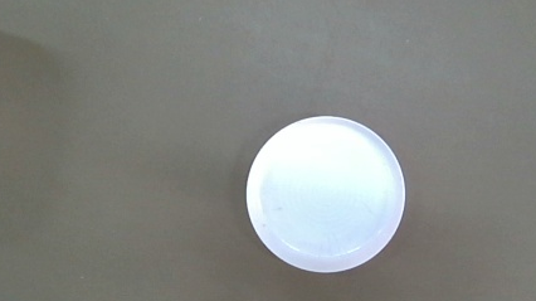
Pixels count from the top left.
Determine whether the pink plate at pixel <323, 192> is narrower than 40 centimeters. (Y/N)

Y

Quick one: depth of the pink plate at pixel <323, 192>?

It's roughly 23.1 inches from the lens.

